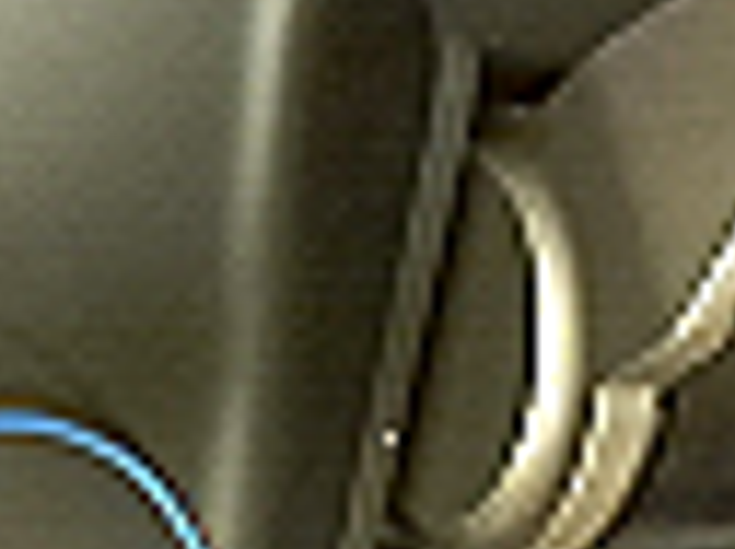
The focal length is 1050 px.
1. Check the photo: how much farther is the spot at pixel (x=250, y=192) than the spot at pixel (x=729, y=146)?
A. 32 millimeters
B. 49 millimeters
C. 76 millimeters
C. 76 millimeters
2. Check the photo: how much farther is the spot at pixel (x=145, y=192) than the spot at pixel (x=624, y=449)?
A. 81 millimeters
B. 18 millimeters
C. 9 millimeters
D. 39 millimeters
D. 39 millimeters
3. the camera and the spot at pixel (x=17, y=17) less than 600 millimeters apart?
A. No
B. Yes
B. Yes
